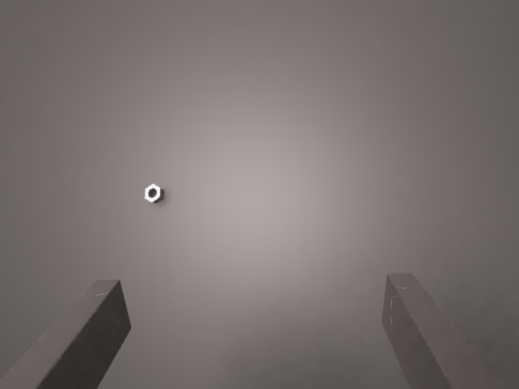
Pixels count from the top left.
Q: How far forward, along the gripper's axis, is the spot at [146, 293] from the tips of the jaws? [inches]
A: Approx. 2.9 in.
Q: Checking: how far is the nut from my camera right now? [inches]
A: Approx. 7.7 in.
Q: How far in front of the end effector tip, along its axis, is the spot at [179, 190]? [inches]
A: Approx. 4.1 in.
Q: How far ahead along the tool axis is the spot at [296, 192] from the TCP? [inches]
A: Approx. 3.5 in.
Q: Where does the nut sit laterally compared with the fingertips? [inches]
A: Left by 2.7 in.
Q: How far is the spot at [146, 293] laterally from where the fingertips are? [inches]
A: Left by 2.6 in.
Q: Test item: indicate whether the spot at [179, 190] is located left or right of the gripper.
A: Left.
